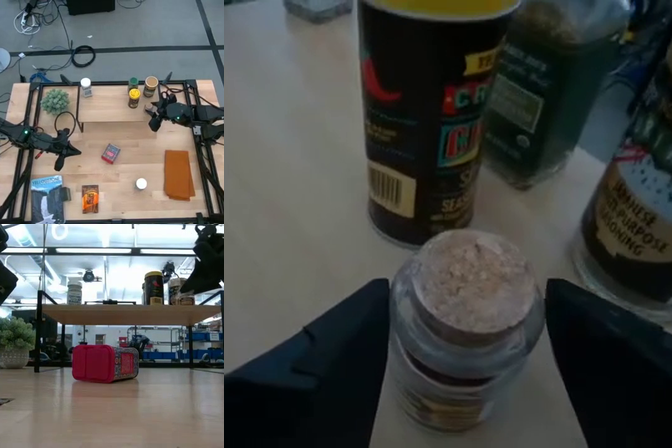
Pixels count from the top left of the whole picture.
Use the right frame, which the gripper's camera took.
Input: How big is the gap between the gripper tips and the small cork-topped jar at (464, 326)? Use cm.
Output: 2.4
